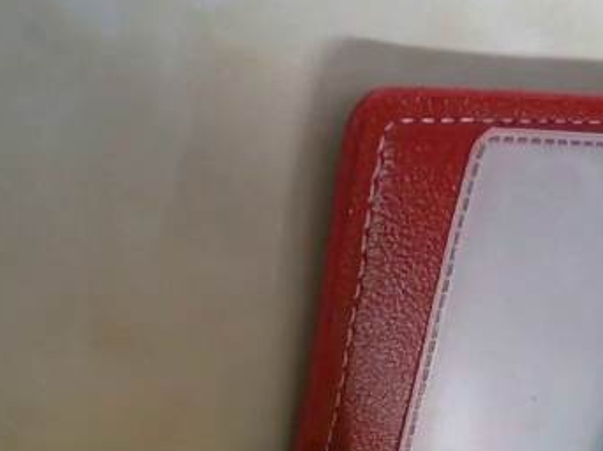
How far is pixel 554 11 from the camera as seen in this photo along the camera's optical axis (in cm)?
8.7

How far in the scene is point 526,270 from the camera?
0.10 meters

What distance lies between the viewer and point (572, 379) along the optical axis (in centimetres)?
10.8

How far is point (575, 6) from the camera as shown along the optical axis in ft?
0.29

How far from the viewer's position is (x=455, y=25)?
80 millimetres

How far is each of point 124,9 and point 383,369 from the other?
53 mm

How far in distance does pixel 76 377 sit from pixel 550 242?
0.210ft

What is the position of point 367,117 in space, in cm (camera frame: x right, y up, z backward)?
(0.7, 1.1, -7.4)

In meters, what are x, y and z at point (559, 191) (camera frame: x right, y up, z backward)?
(0.034, 0.005, -0.093)

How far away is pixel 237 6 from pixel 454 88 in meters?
0.03

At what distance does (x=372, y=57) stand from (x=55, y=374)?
4.7cm

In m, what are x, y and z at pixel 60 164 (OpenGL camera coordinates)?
(-0.022, 0.006, -0.064)

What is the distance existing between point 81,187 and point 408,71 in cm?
3.8

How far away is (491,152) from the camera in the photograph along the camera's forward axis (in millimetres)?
84

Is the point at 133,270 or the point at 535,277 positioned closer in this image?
the point at 133,270

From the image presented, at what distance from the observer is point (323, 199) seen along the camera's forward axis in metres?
0.08

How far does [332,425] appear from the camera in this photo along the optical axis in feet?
0.28

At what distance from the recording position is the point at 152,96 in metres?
0.07

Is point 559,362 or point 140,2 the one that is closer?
point 140,2

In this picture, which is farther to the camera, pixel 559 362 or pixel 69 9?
pixel 559 362
